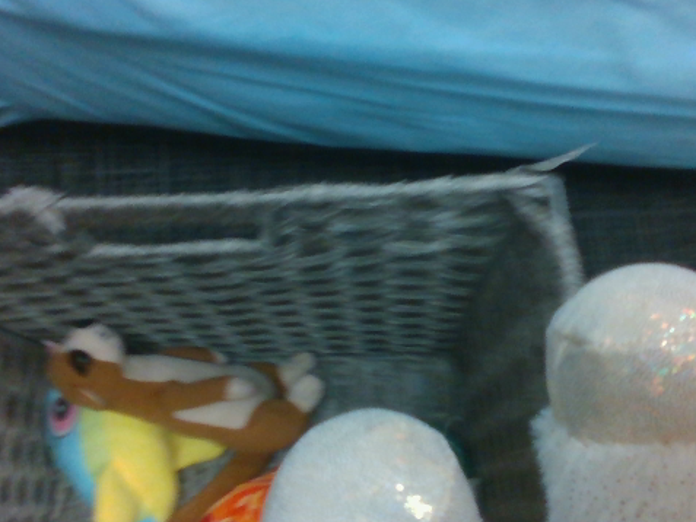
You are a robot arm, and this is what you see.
**Question:** Given 30 cm, is the surface at (151, 414) nearer the camera than that?
(A) Yes
(B) No
**Answer:** (B)

**Question:** Ranking the surface at (364, 263) and the brown plush at (184, 388) by distance from the camera, which comes out farther?
(A) the brown plush at (184, 388)
(B) the surface at (364, 263)
**Answer:** (A)

**Question:** So how far away from us is the surface at (108, 353) in this picture?
(A) 59 cm
(B) 119 cm
(C) 239 cm
(D) 479 cm
**Answer:** (A)

**Question:** How far into the scene is the surface at (256, 165), counting from the camera?
(A) 67 cm
(B) 132 cm
**Answer:** (A)

**Question:** What's the as-the-crow-flies distance from the brown plush at (184, 388) to the surface at (488, 184)?
(A) 31 cm
(B) 19 cm
**Answer:** (A)

**Question:** Distance from the surface at (635, 145) to the surface at (151, 414)?
(A) 37 cm
(B) 58 cm
**Answer:** (A)

